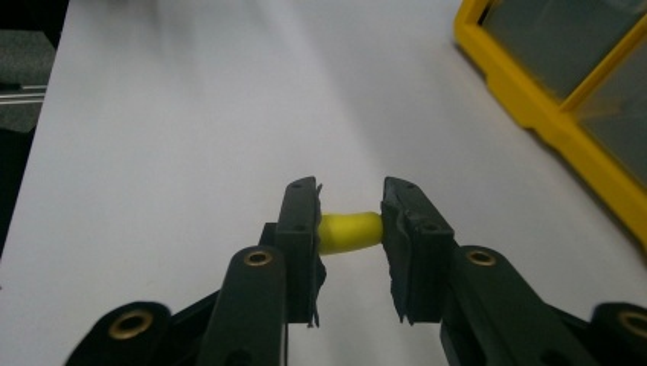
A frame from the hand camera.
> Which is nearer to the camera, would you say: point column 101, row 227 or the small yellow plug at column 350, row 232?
small yellow plug at column 350, row 232
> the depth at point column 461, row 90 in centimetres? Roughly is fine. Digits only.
28
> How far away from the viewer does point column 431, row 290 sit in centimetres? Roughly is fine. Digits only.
8
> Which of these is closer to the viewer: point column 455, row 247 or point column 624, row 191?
point column 455, row 247
